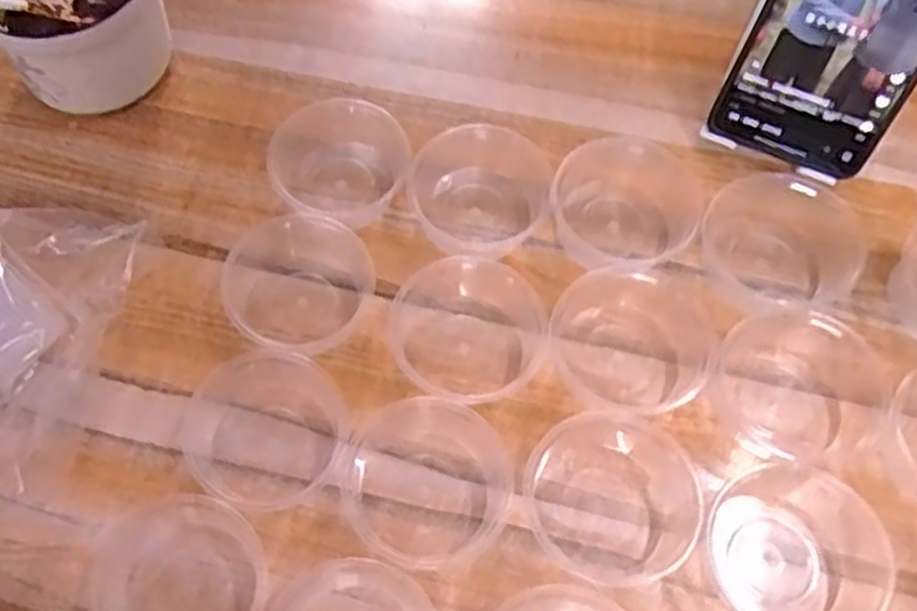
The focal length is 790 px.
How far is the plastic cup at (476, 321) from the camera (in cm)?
36.4
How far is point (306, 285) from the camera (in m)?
0.36
